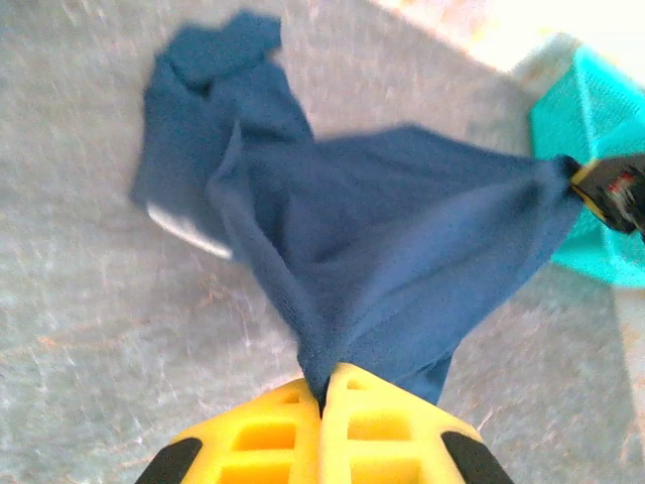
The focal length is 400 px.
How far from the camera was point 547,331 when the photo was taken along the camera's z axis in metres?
0.548

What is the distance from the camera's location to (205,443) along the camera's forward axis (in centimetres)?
6.2

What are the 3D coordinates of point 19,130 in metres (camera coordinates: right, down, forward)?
(-0.235, -0.089, 0.309)

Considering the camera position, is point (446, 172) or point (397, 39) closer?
point (446, 172)

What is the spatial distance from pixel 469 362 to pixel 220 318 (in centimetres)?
29.9

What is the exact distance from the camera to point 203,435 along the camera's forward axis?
2.56 inches

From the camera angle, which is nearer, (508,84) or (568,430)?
(568,430)

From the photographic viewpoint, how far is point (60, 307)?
0.291m

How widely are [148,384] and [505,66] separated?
0.716 meters

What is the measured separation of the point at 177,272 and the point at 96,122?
14.8 cm

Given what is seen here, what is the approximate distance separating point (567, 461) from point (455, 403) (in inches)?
7.92

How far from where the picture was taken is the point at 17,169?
30.2 centimetres

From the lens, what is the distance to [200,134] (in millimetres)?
364

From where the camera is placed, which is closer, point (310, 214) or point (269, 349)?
point (269, 349)

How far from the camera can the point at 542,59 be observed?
661 millimetres

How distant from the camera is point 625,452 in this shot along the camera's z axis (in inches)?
21.91

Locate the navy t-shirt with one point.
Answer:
(384, 242)

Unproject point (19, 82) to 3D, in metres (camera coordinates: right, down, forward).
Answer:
(-0.242, -0.130, 0.319)
